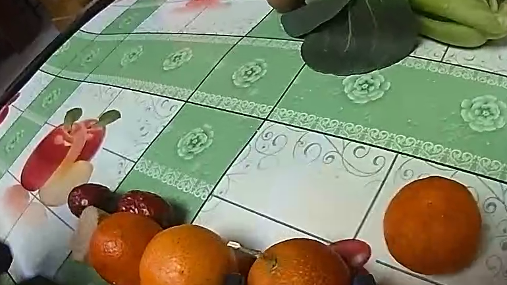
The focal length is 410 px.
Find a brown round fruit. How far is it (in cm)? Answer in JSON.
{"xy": [432, 220], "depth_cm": 11.3}
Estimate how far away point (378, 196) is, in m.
0.151
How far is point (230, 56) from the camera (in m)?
0.239
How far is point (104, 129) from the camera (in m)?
0.238
